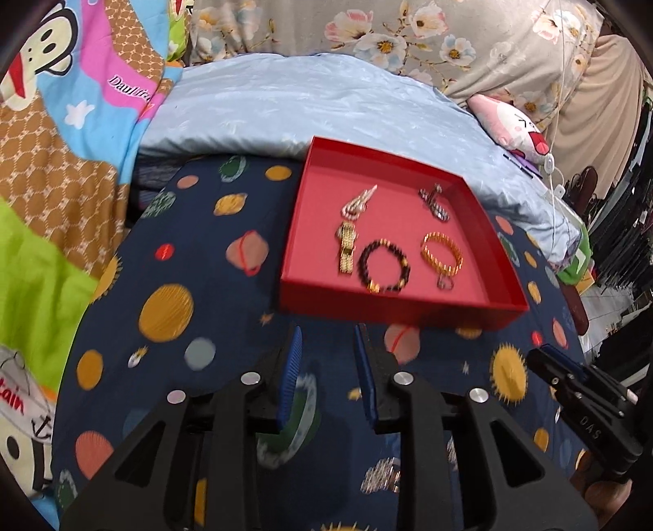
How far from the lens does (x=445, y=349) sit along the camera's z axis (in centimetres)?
20.4

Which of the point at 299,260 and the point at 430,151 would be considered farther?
the point at 430,151

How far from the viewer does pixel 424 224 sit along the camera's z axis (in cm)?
31.3

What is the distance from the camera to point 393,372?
0.08 meters

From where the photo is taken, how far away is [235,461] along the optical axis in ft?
0.14

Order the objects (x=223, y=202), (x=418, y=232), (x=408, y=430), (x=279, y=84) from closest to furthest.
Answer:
(x=408, y=430)
(x=223, y=202)
(x=418, y=232)
(x=279, y=84)

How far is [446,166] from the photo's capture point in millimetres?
385

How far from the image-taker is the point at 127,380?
0.13 meters

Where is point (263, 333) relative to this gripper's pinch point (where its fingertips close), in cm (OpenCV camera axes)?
(-4.9, 1.8, 5.6)

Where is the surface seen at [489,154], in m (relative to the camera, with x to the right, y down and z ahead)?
(0.473, -0.322, 0.567)

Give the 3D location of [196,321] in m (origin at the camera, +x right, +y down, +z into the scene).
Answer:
(-0.105, 0.045, 0.180)

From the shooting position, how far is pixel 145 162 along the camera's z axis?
1.010ft

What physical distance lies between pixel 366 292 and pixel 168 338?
15.7 cm

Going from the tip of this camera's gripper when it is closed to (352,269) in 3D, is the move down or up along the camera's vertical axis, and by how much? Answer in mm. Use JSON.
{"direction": "up", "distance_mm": 31}

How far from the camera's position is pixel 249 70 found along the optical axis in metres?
0.59

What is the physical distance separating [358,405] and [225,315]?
12.5 centimetres

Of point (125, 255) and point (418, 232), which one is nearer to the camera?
point (125, 255)

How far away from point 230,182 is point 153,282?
16.7 cm

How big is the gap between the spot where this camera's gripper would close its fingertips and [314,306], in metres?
0.06

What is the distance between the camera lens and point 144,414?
0.400 ft

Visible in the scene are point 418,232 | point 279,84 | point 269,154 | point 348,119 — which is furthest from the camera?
point 279,84

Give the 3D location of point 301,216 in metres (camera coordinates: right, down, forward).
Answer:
(-0.028, -0.054, 0.274)

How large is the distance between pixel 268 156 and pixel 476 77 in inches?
43.05

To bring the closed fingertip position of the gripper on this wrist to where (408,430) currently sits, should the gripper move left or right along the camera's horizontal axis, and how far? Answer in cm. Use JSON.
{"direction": "right", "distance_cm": 2.2}

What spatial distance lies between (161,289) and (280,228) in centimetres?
13.6

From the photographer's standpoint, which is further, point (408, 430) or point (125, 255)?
point (125, 255)

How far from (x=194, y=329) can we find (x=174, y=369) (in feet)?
0.12
